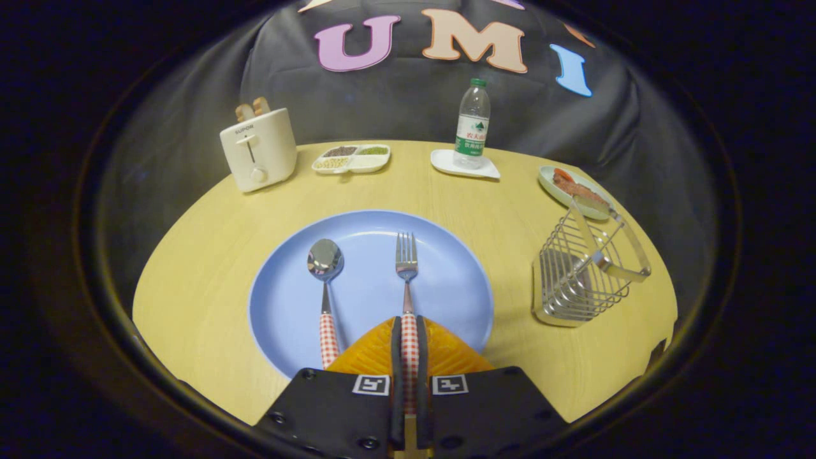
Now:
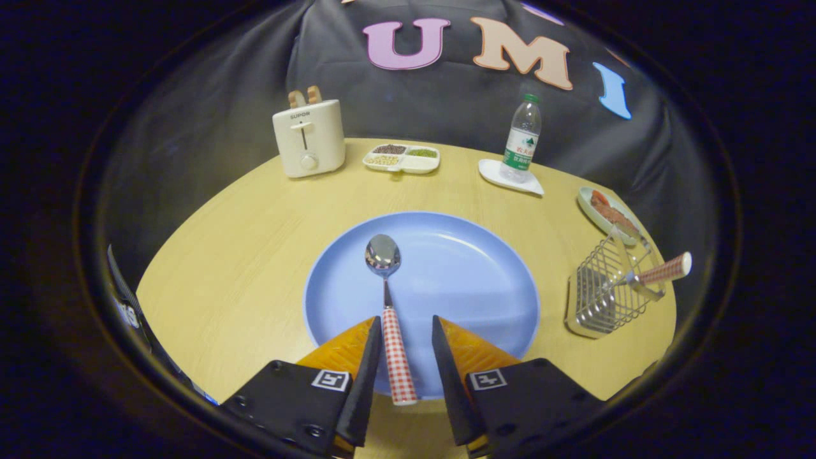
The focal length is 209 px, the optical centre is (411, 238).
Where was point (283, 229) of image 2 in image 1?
[238, 243]
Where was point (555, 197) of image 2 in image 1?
[513, 180]
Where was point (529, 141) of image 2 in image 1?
[478, 126]
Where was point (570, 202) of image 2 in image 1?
[531, 183]
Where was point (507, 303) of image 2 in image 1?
[457, 296]
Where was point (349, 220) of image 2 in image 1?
[296, 228]
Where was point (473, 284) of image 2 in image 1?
[420, 279]
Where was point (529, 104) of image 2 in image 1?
[476, 89]
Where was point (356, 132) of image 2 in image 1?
[312, 137]
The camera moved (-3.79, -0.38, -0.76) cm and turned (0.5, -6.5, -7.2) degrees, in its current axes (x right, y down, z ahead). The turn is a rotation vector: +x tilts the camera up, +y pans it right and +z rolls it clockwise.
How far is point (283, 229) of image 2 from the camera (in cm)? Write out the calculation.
Same point in image 1: (238, 243)
Lens distortion: too large to triangulate
Depth ≈ 26.0 cm
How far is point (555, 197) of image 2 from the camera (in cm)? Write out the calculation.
Same point in image 1: (513, 180)
Lens distortion: too large to triangulate
Depth ≈ 38.2 cm
